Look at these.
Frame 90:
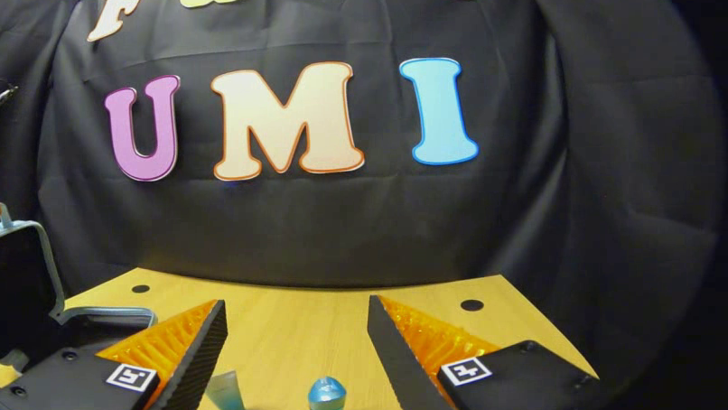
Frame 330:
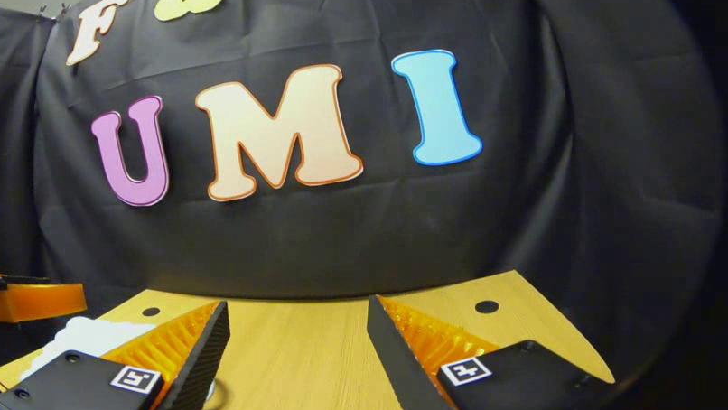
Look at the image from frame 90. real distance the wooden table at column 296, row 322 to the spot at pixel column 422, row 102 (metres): 0.64
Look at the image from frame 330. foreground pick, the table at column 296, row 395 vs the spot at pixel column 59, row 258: table at column 296, row 395
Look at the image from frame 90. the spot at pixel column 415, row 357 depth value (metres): 0.10
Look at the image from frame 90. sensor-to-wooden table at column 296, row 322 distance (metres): 0.56
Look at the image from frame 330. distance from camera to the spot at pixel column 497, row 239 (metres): 0.70
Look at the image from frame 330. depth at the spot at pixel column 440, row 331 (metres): 0.12
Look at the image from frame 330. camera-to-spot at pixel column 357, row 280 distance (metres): 0.68
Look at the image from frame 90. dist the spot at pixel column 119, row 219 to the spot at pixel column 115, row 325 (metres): 0.41
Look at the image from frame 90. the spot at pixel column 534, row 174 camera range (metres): 0.70
